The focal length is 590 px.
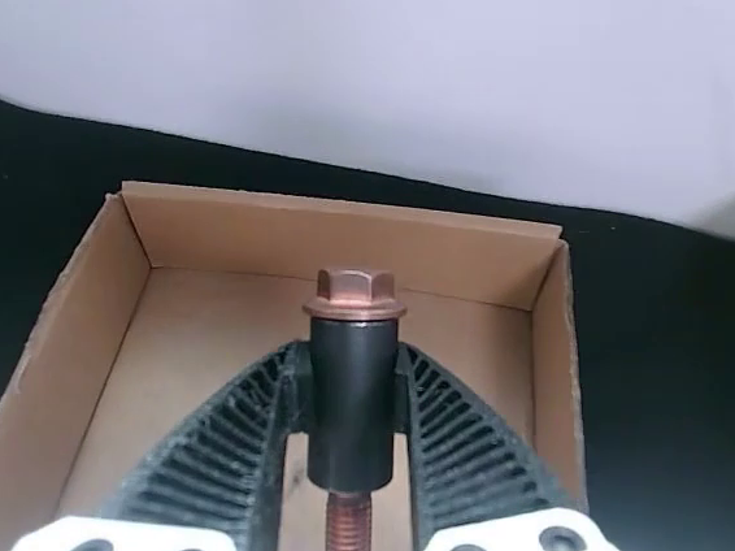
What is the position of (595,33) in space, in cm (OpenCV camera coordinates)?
(7.7, -8.2, 19.9)

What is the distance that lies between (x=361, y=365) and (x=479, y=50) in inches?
5.72

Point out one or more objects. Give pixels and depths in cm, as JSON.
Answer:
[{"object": "copper bolt", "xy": [355, 293], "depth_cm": 11.9}, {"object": "black sleeve", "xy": [348, 406], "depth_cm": 12.0}, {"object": "open cardboard box", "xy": [217, 235], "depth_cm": 23.4}]

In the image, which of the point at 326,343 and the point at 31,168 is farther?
the point at 31,168

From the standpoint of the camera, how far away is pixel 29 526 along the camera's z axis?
19.5cm

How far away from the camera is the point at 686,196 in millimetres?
250

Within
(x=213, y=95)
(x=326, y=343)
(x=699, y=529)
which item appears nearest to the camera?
(x=326, y=343)

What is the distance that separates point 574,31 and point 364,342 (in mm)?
146

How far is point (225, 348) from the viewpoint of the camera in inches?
9.13

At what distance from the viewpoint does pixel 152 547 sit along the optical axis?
0.07 m

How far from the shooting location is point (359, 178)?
11.18 inches

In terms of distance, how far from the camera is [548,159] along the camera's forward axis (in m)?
0.25

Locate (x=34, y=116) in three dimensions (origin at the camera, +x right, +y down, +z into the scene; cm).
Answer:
(-17.1, -8.2, 30.2)

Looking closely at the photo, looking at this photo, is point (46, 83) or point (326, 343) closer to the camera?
point (326, 343)

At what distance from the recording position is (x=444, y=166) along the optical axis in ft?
0.88

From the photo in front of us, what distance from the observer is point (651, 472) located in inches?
8.16

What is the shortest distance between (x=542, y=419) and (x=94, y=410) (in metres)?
0.16

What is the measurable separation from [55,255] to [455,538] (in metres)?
0.24
